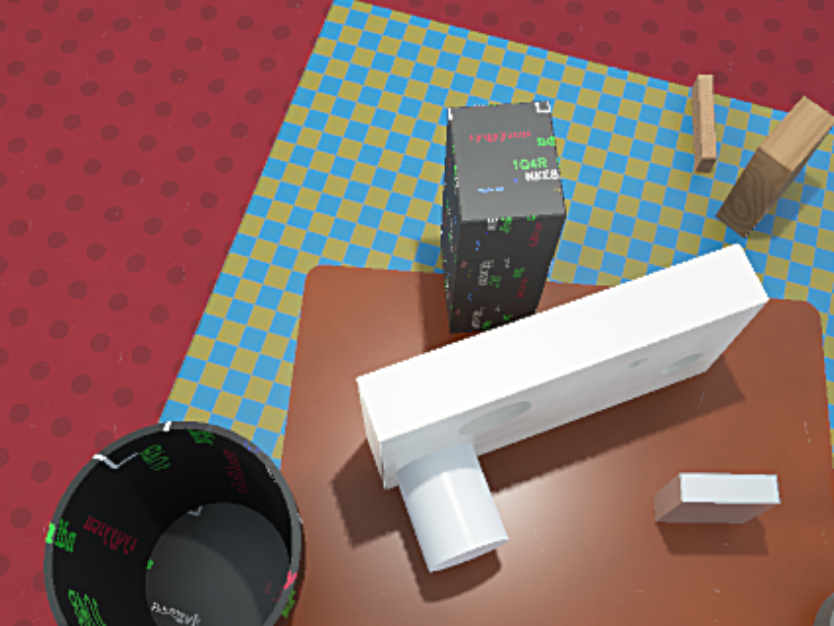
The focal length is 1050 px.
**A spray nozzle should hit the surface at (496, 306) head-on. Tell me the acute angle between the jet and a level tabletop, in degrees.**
0

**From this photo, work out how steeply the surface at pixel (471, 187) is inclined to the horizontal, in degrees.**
0

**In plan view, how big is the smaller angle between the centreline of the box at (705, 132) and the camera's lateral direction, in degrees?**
86

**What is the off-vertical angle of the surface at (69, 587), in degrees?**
2

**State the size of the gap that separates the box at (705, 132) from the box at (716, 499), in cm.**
18.0

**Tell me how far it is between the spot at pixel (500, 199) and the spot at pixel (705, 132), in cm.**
20.4

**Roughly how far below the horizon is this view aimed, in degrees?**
70

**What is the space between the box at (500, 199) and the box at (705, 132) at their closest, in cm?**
10.8

